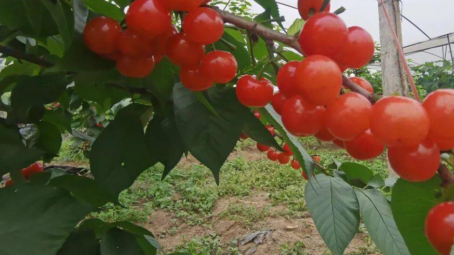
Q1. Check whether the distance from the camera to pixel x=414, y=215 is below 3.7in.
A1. no

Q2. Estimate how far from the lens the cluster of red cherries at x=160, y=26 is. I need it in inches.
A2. approx. 7.6in

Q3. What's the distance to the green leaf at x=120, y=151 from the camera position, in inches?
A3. approx. 12.2in

